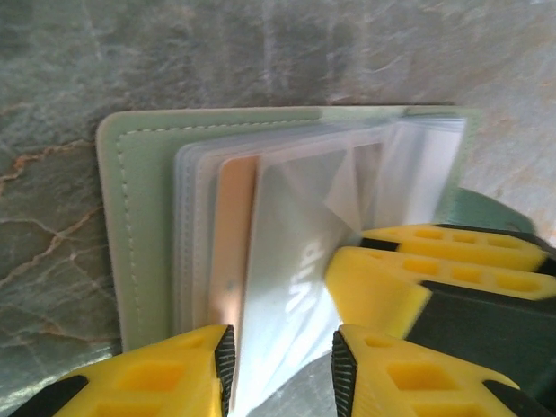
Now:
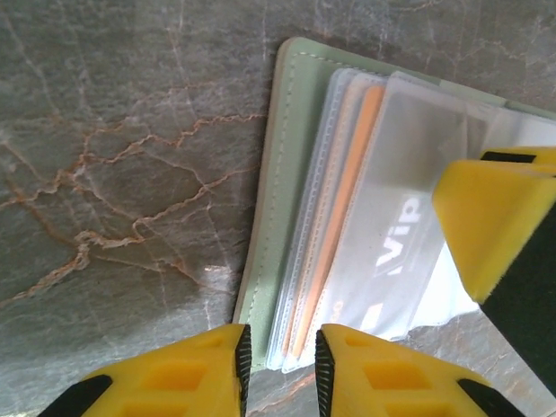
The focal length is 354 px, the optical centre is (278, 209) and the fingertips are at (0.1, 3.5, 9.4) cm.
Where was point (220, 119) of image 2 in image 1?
[55, 150]
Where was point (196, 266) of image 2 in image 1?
[77, 323]
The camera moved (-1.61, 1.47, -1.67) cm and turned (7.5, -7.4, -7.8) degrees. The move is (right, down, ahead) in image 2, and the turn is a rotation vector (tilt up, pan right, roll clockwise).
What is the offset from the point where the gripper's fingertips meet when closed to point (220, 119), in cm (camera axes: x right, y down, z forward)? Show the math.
In image 1: (55, 150)
Lens distortion: small
Corrected for the turn = (55, 150) rotated by (-7.5, 7.4, 7.8) degrees = (123, 175)
Parallax in x = 123 - 220 = -97 px
Pixels from centre = 123 - 278 = -155 px
Depth = (focal length * move right - pixels from centre * move ahead) / parallax = (354 * (-1.61) - (-155) * (-1.67)) / (-97) = (-569.94 - 258.85) / (-97) = -828.79 / (-97) = 8.5 cm
Right of the camera = (x - centre x) * depth / focal length = (220 - 278) * 8.5 / 354 = -1.4 cm
Down from the camera = (y - centre y) * depth / focal length = (119 - 209) * 8.5 / 354 = -2.2 cm
From the fingertips = (right, down, depth) - fingertips = (-1.4, -2.2, 8.5) - (0.1, 3.5, 9.4) = (-1.5, -5.7, -0.9) cm
Between the fingers? no
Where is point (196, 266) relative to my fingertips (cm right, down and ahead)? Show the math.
In image 1: (77, 323)
Lens distortion: small
Corrected for the turn = (77, 323) rotated by (-7.5, 7.4, 7.8) degrees = (110, 342)
Parallax in x = 110 - 196 = -86 px
Pixels from centre = 110 - 278 = -168 px
Depth = (focal length * move right - pixels from centre * move ahead) / parallax = (354 * (-1.61) - (-168) * (-1.67)) / (-86) = (-569.94 - 280.56) / (-86) = -850.5 / (-86) = 9.9 cm
Right of the camera = (x - centre x) * depth / focal length = (196 - 278) * 9.9 / 354 = -2.3 cm
Down from the camera = (y - centre y) * depth / focal length = (266 - 209) * 9.9 / 354 = 1.6 cm
From the fingertips = (right, down, depth) - fingertips = (-2.3, 1.6, 9.9) - (0.1, 3.5, 9.4) = (-2.4, -1.9, 0.5) cm
Between the fingers? maybe
